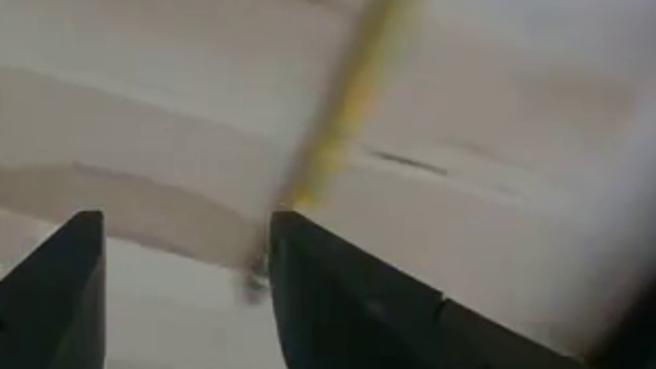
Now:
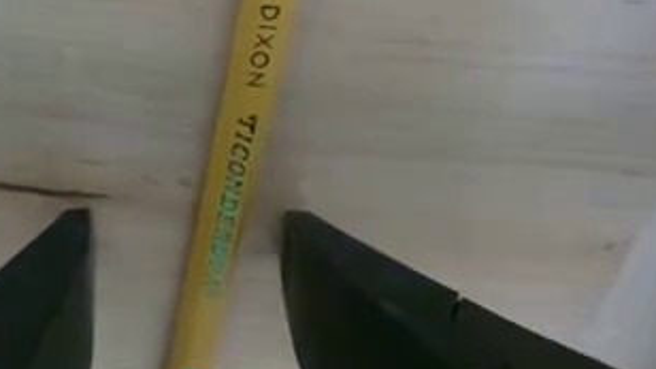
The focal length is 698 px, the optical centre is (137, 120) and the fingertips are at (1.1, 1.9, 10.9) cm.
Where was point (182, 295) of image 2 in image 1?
[343, 79]
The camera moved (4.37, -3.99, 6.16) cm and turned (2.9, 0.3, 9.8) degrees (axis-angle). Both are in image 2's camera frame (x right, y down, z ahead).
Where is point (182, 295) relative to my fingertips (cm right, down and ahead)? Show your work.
Match in image 1: (343, 79)
Lens distortion: small
With the camera's turn undone = (343, 79) rotated by (-2.9, -0.3, -9.8) degrees = (332, 80)
Shift in y = 80 − 295 = -215 px
Pixels from centre = 80 − 120 = -40 px
Depth = (focal length × move down − pixels from centre × move ahead) / shift = (698 × (-3.99) − (-40) × 6.16) / (-215) = (-2785.02 − (-246.4)) / (-215) = -2538.62 / (-215) = 11.8 cm
Right of the camera = (x − centre x) × depth / focal length = (182 − 137) × 11.8 / 698 = 0.8 cm
Down from the camera = (y − centre y) × depth / focal length = (295 − 120) × 11.8 / 698 = 3.0 cm
Offset = (right, down, depth) − fingertips = (0.8, 3.0, 11.8) − (1.1, 1.9, 10.9) = (-0.3, 1.1, 0.9) cm
Between the fingers? maybe
